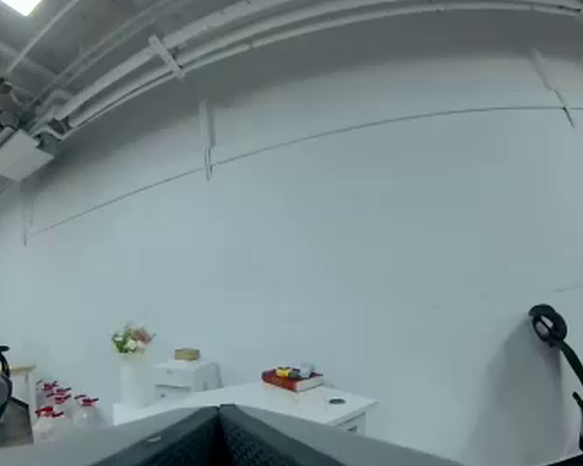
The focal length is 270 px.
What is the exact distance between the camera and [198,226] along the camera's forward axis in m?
1.843

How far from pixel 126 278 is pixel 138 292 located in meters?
0.194

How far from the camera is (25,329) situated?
2.020 metres

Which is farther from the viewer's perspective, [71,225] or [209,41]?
[71,225]

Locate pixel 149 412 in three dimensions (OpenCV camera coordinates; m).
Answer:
(-0.546, 0.725, 0.816)

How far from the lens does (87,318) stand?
1.853m

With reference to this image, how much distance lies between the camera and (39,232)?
7.623 ft

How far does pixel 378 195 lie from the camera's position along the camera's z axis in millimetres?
1651

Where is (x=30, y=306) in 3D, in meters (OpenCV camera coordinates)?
(-2.996, 0.780, 2.075)

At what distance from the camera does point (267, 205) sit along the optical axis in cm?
177.3

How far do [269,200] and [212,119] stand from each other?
92.2 cm

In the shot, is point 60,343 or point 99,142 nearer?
point 60,343

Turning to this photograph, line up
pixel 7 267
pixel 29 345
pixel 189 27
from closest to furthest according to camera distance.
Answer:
1. pixel 189 27
2. pixel 29 345
3. pixel 7 267

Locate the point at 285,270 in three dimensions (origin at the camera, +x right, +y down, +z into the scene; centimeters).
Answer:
(-3.4, 23.1, 163.7)

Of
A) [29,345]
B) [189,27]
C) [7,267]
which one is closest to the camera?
[189,27]

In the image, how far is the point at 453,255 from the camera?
1480 mm

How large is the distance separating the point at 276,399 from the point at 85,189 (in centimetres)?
271.3

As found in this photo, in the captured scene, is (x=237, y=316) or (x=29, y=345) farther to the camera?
(x=29, y=345)

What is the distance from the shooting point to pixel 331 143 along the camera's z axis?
5.913 feet

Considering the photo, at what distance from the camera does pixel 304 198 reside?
5.692 feet

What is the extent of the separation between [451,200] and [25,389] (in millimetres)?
4476

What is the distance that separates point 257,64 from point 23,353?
4080 millimetres

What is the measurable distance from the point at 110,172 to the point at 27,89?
54.10 inches
